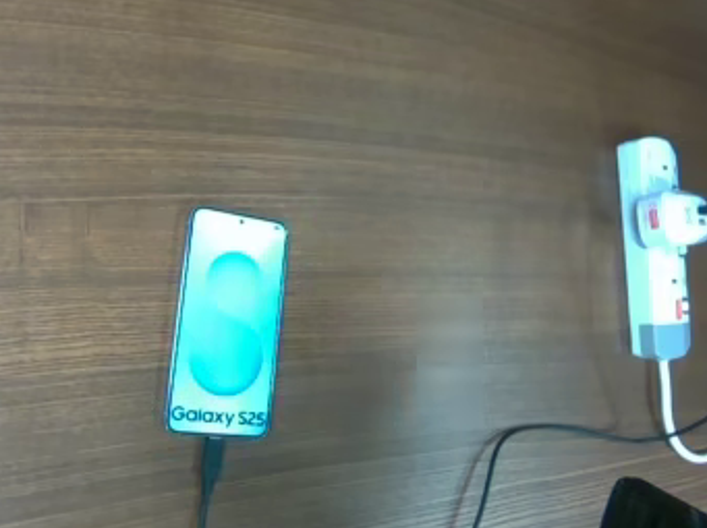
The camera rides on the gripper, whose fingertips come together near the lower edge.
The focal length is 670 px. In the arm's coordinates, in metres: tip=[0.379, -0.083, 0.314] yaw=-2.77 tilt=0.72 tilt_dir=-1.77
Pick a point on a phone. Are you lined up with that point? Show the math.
Phone: pixel (235, 259)
Going straight down, the gripper lands at: (40, 395)
Offset right in the picture ≈ 0.117 m
Offset up in the picture ≈ 0.089 m
Picture right, in the arm's axes = (cos(yaw), sin(yaw)) = (cos(-2.77), sin(-2.77)) = (-0.932, -0.363)
Picture up, in the arm's axes = (-sin(yaw), cos(yaw)) = (0.363, -0.932)
Move = offset right · picture right + offset up · picture up = 0.117 · (-0.932, -0.363) + 0.089 · (0.363, -0.932) = (-0.077, -0.125) m
New position = tip + move = (0.379, -0.083) + (-0.077, -0.125) = (0.302, -0.208) m
Distance to move = √((-0.077)² + (-0.125)²) = 0.147 m
Lined up (within 0.02 m)? 0.147 ≥ 0.02, so no
